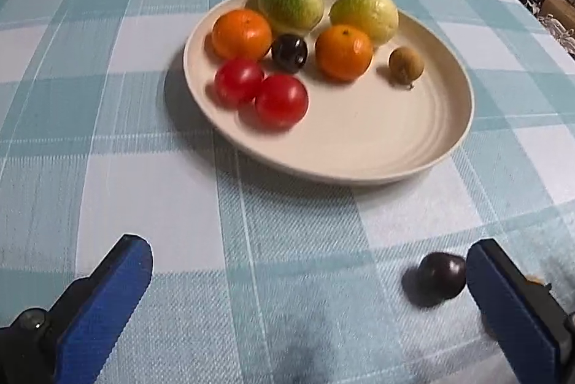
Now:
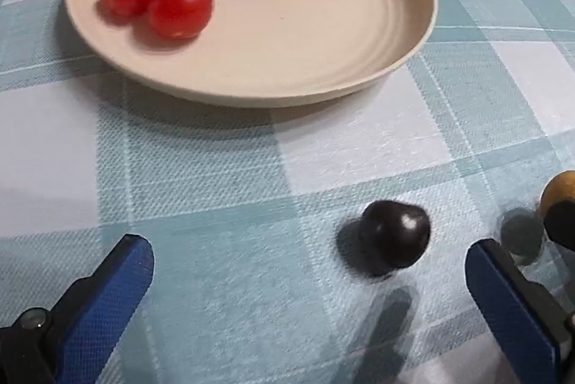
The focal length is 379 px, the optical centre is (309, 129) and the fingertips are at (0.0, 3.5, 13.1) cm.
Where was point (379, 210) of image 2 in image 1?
[432, 259]
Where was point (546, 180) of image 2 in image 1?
[554, 240]
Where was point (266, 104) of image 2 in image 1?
[349, 183]
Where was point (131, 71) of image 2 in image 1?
[249, 149]
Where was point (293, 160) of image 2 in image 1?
[369, 223]
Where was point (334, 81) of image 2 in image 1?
[399, 166]
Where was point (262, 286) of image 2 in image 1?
[349, 312]
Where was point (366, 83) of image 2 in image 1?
[422, 169]
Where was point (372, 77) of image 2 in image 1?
[429, 165]
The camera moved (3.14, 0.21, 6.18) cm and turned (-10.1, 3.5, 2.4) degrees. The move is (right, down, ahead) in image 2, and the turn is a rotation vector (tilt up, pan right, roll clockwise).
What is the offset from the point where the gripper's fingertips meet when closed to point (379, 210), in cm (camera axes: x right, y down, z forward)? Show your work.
Same point in image 1: (432, 259)
Lens distortion: too large to triangulate
Depth by eye: about 14.0 cm
Right of the camera = (x - centre x) * depth / focal length = (379 - 309) * 14.0 / 379 = 2.6 cm
Down from the camera = (y - centre y) * depth / focal length = (210 - 129) * 14.0 / 379 = 3.0 cm
From the fingertips = (right, down, depth) - fingertips = (2.6, 3.0, 14.0) - (0.0, 3.5, 13.1) = (2.6, -0.5, 0.9) cm
Between the fingers? maybe
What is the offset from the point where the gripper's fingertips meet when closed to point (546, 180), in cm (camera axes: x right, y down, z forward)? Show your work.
Same point in image 1: (554, 240)
Lens distortion: too large to triangulate
Depth by eye: about 19.4 cm
Right of the camera: about 14.3 cm
Down from the camera: about 3.1 cm
From the fingertips = (right, down, depth) - fingertips = (14.3, 3.1, 19.4) - (0.0, 3.5, 13.1) = (14.3, -0.4, 6.3) cm
Between the fingers? no
